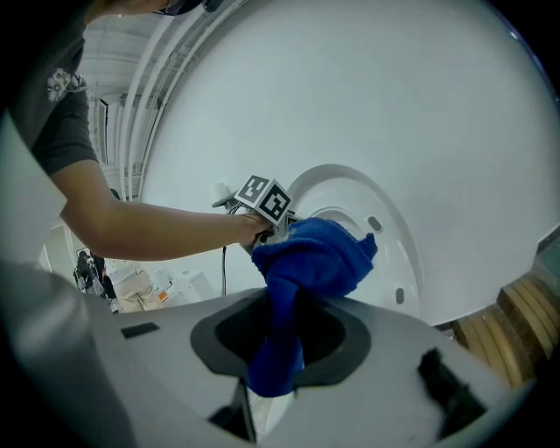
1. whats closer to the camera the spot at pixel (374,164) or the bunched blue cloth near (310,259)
That's the bunched blue cloth near (310,259).
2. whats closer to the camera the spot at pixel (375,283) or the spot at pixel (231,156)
That's the spot at pixel (375,283).
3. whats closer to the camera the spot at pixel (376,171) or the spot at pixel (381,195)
That's the spot at pixel (381,195).
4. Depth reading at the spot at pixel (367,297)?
Roughly 32.7 centimeters from the viewpoint.
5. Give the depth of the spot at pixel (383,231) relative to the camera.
Approximately 29.9 centimeters.
